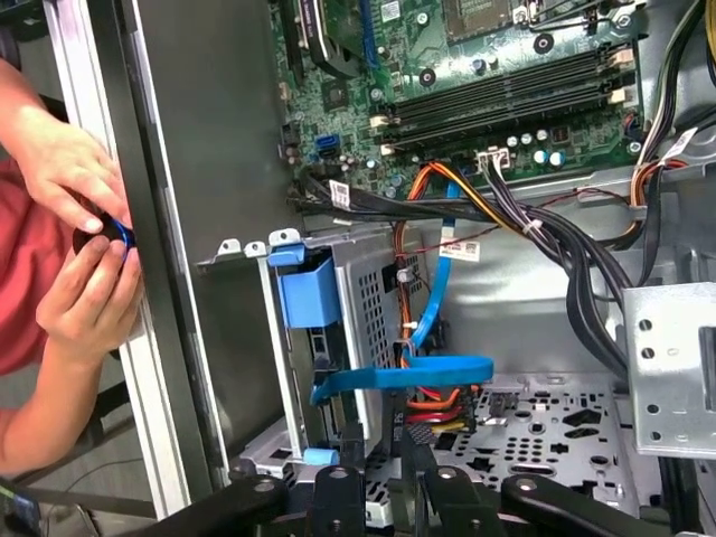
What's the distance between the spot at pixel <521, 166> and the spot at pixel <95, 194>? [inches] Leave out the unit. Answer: 15.0
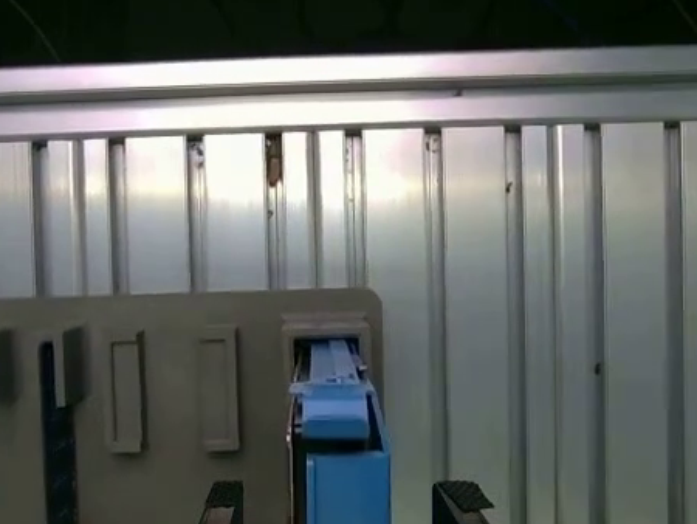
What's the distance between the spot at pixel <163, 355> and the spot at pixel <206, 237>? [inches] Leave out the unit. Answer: 2.5
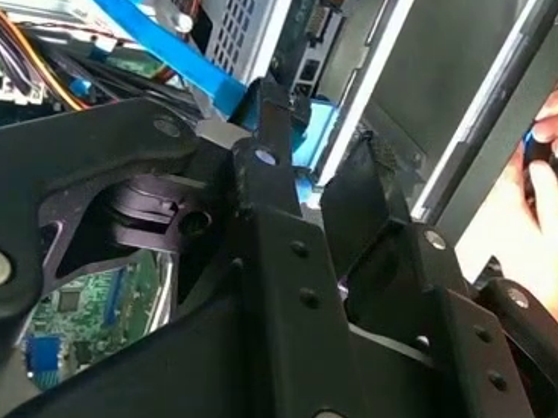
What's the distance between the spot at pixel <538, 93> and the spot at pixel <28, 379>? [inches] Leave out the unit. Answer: 7.9
